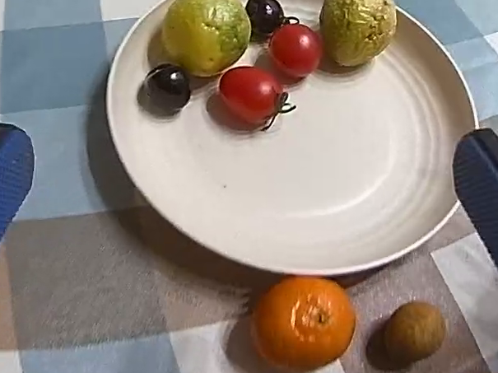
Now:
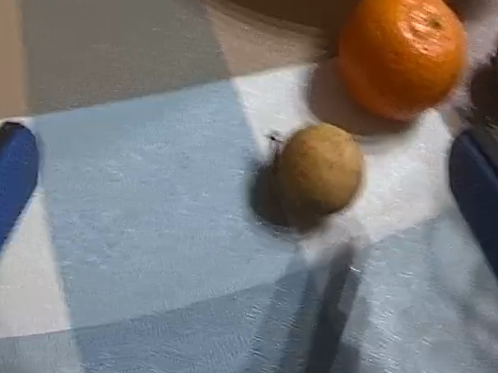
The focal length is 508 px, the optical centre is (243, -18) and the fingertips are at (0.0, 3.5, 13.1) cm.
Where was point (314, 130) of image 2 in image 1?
out of view
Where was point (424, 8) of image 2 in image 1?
[318, 303]
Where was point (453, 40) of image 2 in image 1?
[341, 326]
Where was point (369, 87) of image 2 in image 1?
[267, 356]
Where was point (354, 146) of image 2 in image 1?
out of view
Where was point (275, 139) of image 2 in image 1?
out of view
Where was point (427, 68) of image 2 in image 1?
[310, 351]
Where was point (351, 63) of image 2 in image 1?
[256, 336]
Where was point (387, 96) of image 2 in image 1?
[281, 364]
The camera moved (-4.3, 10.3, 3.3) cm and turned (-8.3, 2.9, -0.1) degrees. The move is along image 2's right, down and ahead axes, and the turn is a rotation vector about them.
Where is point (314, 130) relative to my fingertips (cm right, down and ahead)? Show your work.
In image 1: out of view, so can't triangulate
Depth ≈ 15.4 cm
Right of the camera ≈ 2.2 cm
Down from the camera ≈ 4.7 cm
From the fingertips = (right, down, depth) − fingertips = (2.2, 4.7, 15.4) − (0.0, 3.5, 13.1) = (2.2, 1.2, 2.3) cm
Would the fingertips close on that exact spot? no
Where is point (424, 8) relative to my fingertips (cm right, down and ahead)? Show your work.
In image 1: (318, 303)
Lens distortion: too large to triangulate
Depth ≈ 17.4 cm
Right of the camera ≈ 6.5 cm
Down from the camera ≈ 0.9 cm
From the fingertips = (right, down, depth) − fingertips = (6.5, 0.9, 17.4) − (0.0, 3.5, 13.1) = (6.5, -2.6, 4.3) cm
Would the fingertips close on that exact spot? no
